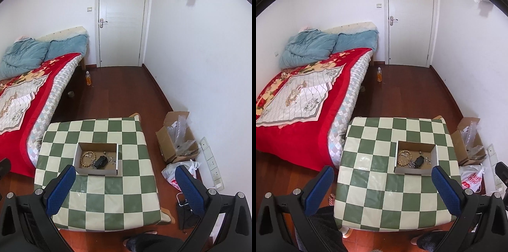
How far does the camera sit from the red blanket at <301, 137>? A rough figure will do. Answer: 0.54 metres
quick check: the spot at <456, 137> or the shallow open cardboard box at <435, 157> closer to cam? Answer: The shallow open cardboard box at <435, 157>
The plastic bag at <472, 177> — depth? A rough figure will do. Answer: 0.63 metres
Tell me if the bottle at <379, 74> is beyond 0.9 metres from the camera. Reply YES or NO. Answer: YES
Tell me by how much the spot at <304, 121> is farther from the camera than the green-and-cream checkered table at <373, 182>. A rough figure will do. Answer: 0.13 metres
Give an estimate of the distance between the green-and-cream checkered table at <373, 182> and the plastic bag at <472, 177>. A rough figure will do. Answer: 0.75 metres
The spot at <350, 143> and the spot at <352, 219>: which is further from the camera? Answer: The spot at <350, 143>
